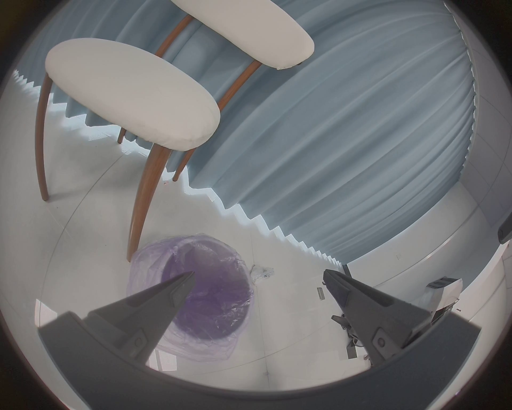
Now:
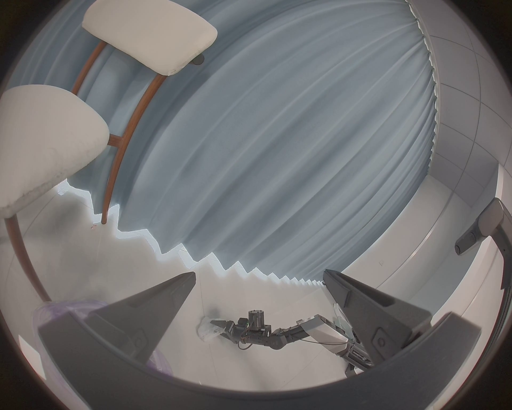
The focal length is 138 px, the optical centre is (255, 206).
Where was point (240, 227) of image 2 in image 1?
[289, 195]
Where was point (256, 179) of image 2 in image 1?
[313, 156]
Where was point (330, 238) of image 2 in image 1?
[358, 219]
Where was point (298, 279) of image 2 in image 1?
[322, 253]
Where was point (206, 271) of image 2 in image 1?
[254, 229]
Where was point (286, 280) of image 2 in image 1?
[312, 251]
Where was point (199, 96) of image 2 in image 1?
[286, 86]
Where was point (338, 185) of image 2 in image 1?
[374, 171]
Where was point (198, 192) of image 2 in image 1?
[269, 161]
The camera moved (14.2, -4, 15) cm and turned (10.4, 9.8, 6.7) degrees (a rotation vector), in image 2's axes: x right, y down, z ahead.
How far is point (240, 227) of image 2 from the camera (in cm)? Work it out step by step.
Same point in image 1: (289, 195)
Lens distortion: small
Without the rotation = (289, 195) rotated by (-10.4, -9.8, -6.7) degrees = (265, 218)
Parallax in x = 265 - 240 = 25 px
Pixels from centre = 265 - 255 = 10 px
Depth = (focal length · move right - pixels from centre · move ahead) / parallax = (138 · 14.2 - 10 · 15) / 25 = (1959.6 - 150) / 25 = 1809.6 / 25 = 72.4 cm
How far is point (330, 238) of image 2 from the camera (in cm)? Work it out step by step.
Same point in image 1: (358, 219)
Lens distortion: too large to triangulate
Depth ≈ 102.5 cm
